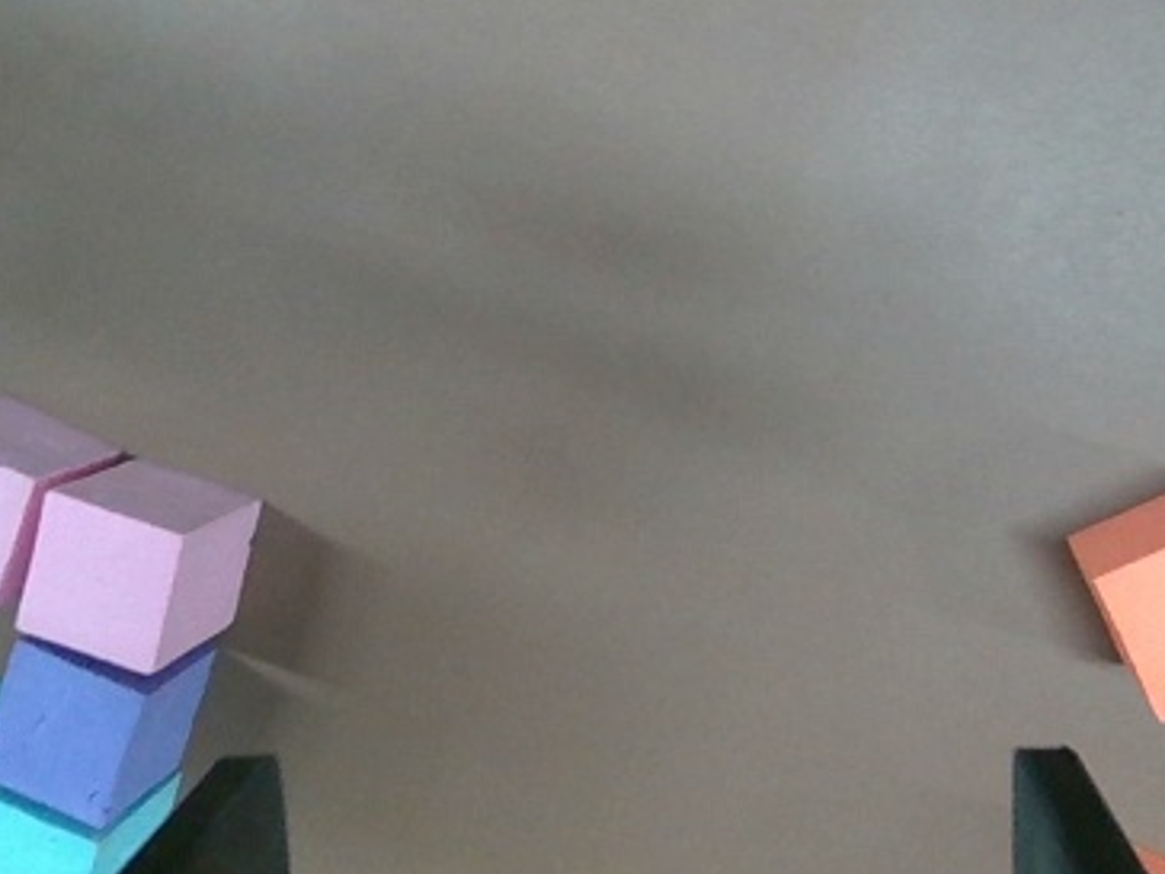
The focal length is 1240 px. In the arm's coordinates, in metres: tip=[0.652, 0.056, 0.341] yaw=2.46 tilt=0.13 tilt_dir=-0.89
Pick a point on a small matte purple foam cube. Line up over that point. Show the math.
Small matte purple foam cube: pixel (81, 731)
Spot straight below the gripper: (806, 389)
Offset right in the image ≈ -0.287 m
Offset up in the image ≈ -0.132 m
Image right, in the arm's axes = (cos(yaw), sin(yaw)) = (cos(2.46), sin(2.46)) = (-0.777, 0.630)
Image up, in the arm's axes = (-sin(yaw), cos(yaw)) = (-0.630, -0.777)
Move = offset right · image right + offset up · image up = -0.287 · (-0.777, 0.630) + (-0.132) · (-0.630, -0.777) = (0.306, -0.078) m
Target = tip + move = (0.652, 0.056) + (0.306, -0.078) = (0.958, -0.022) m
Length of the move = √(0.306² + (-0.078)²) = 0.316 m
Lined up before moving (within 0.02 m)? 0.316 ≥ 0.02, so no
